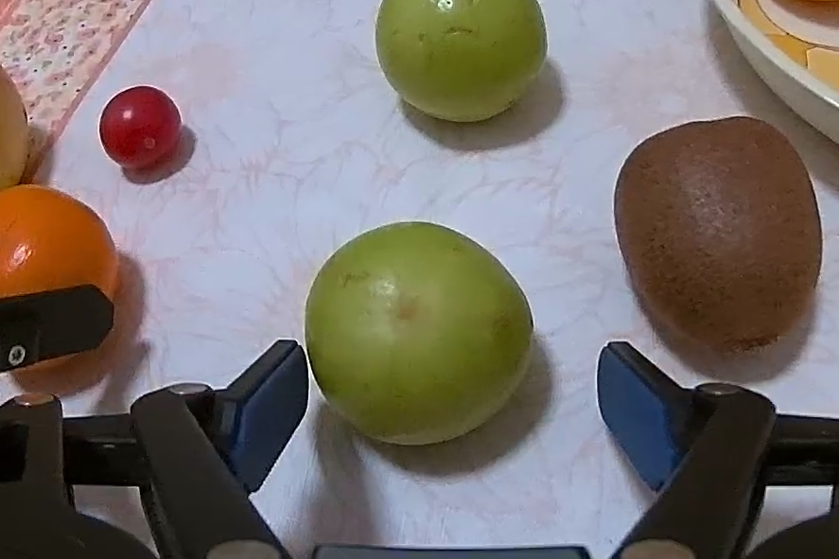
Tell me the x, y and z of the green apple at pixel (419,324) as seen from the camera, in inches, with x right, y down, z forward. (-0.2, 1.1, 5.6)
